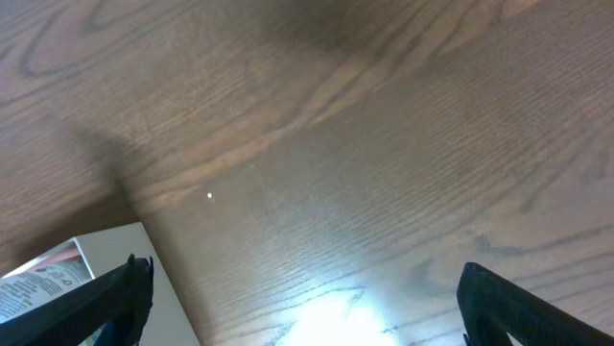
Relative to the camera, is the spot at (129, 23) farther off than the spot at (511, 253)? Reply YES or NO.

YES.

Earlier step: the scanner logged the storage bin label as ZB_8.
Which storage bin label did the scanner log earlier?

ZB_8

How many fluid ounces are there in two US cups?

16 fluid ounces

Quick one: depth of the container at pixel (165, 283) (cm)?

35.0 cm.

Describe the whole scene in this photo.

A brown wooden surface with visible grain fills most of the view, with a bright reflection near the bottom. A white box with something inside is partly in view at the lower left. Dark gripper fingers reach in from the bottom corners.

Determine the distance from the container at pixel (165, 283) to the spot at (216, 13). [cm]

31.2 cm.

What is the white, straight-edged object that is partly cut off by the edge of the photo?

A box

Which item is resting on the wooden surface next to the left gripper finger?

The white box is on the wooden surface next to the left gripper finger.

